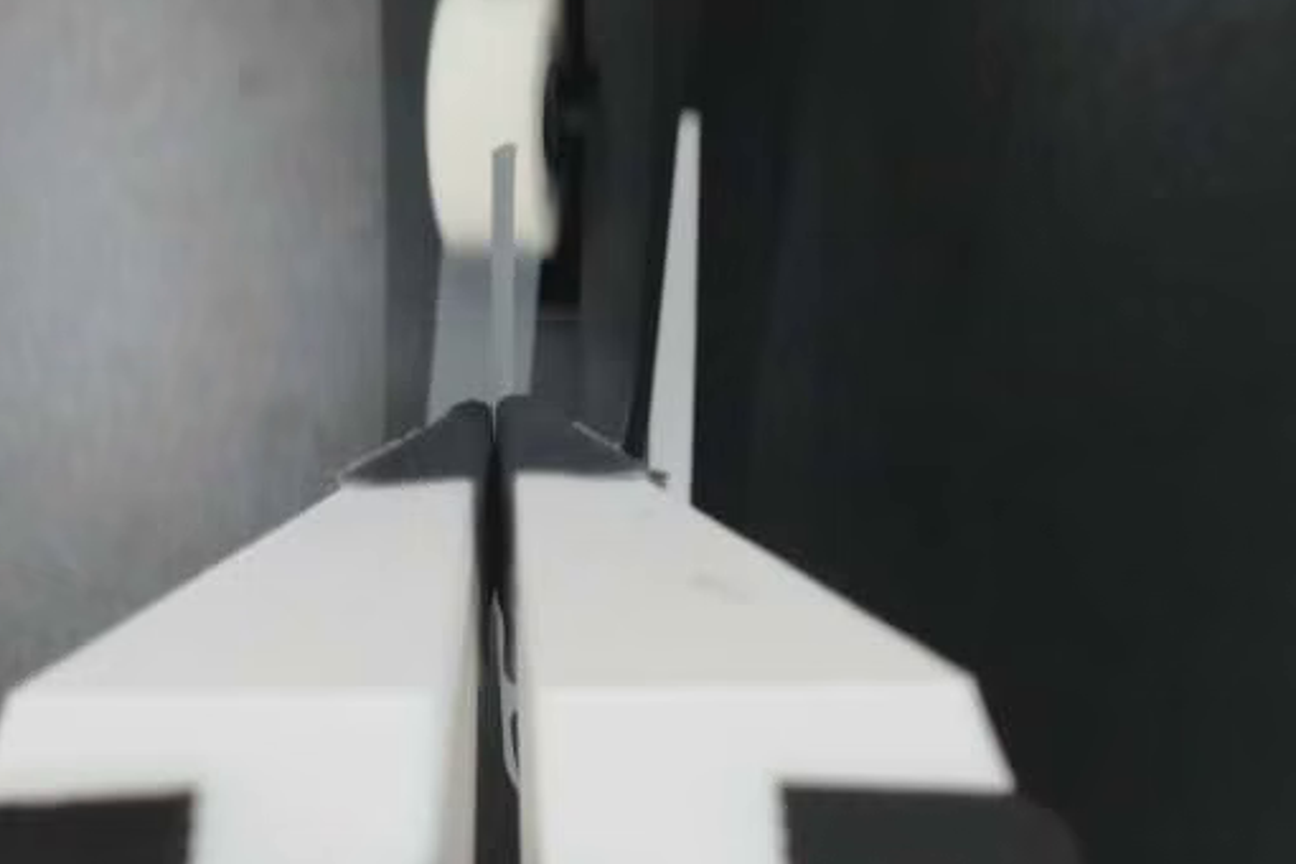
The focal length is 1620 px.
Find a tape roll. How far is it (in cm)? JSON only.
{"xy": [496, 24], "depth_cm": 28.4}
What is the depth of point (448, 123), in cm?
28.9
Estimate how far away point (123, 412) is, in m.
0.372
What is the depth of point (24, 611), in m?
0.378
